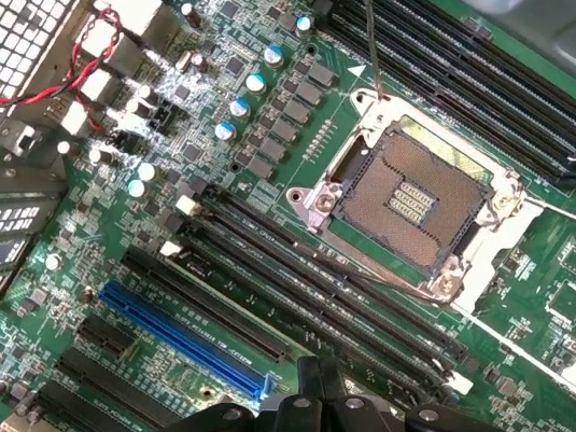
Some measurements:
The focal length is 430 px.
(1) i need the depth for the point at 193,247
Solution: 201 mm
(2) Need depth of the point at 405,9 from the camera.
Solution: 196 mm
(3) Distance of the point at 419,53 from the lens?
Solution: 194 mm
(4) How far away from the viewer does the point at 401,72 sit?
Solution: 198 mm
